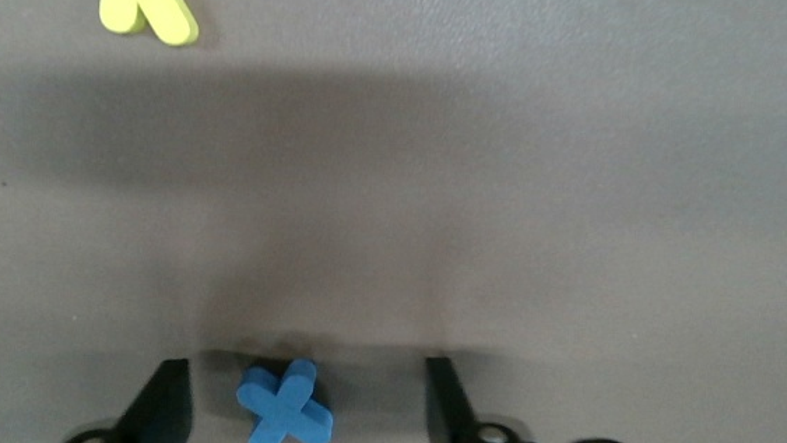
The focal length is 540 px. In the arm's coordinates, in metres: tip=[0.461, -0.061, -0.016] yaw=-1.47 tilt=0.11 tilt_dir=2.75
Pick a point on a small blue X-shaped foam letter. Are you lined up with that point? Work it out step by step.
Small blue X-shaped foam letter: pixel (285, 408)
Where the gripper would land: (307, 384)
Gap right in the image ≈ -0.004 m
Gap up in the image ≈ 0.002 m
Image right, in the arm's axes = (cos(yaw), sin(yaw)) = (cos(-1.47), sin(-1.47)) = (0.101, -0.995)
Image up, in the arm's axes = (-sin(yaw), cos(yaw)) = (0.995, 0.101)
Move = gap right × image right + gap up × image up = -0.004 × (0.101, -0.995) + 0.002 × (0.995, 0.101) = (0.002, 0.004) m
Target = tip + move = (0.461, -0.061) + (0.002, 0.004) = (0.463, -0.057) m
Distance to move = √(0.002² + 0.004²) = 0.004 m
Lined up (within 0.02 m)? 0.004 < 0.02, so yes
